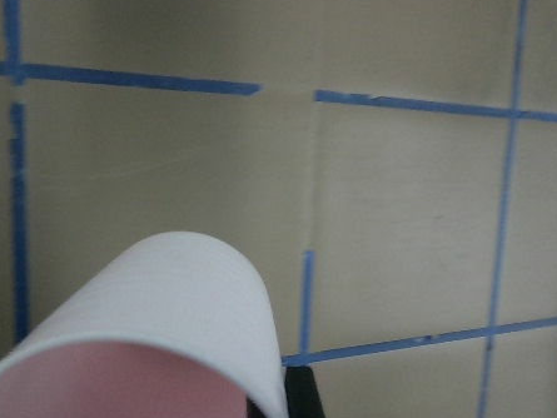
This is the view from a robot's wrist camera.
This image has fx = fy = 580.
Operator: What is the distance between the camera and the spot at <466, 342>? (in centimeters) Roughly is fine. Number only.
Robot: 65
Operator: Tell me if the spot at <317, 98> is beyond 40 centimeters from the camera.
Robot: yes
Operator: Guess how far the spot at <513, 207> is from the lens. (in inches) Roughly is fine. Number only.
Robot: 26
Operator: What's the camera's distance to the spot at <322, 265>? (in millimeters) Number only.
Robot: 530
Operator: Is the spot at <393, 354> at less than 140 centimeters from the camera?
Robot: yes
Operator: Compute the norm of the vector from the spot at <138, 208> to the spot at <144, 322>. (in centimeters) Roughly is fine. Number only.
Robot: 32
